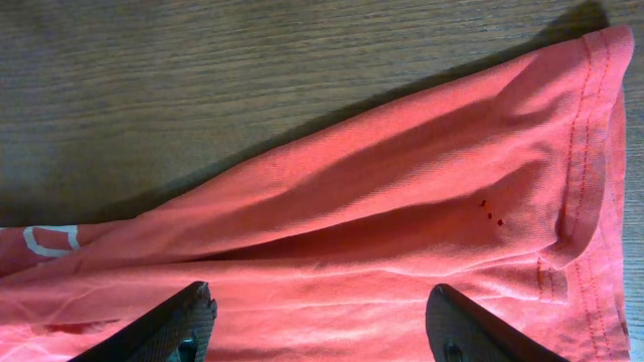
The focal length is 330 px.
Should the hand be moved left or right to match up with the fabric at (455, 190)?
right

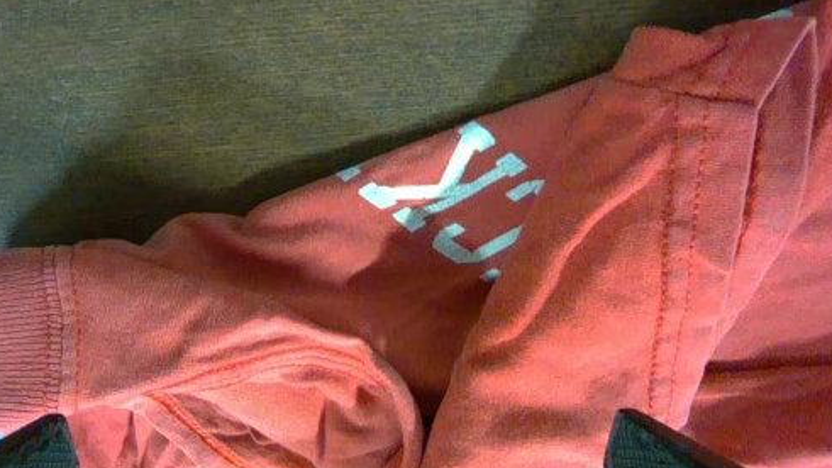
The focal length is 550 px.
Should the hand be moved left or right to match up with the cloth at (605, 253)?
right

